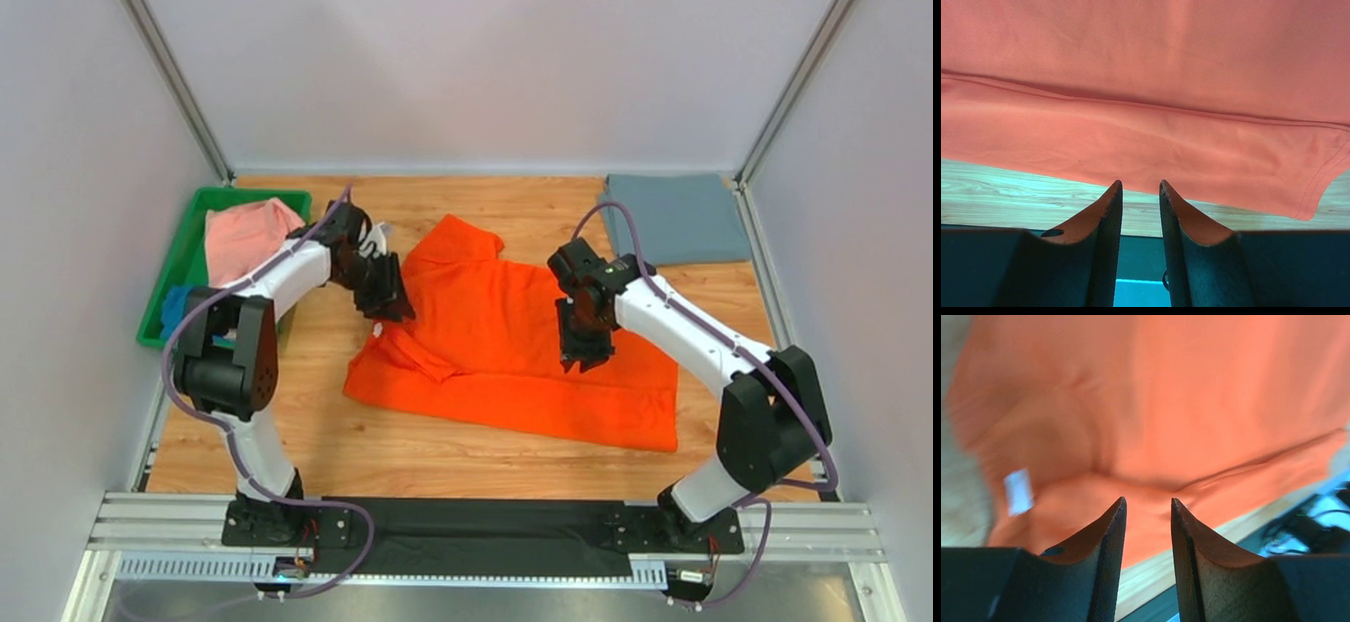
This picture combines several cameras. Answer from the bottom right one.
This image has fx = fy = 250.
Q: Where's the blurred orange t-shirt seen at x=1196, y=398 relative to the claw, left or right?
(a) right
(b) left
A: a
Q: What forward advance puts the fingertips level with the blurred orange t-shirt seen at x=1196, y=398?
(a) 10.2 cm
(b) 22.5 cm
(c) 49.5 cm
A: a
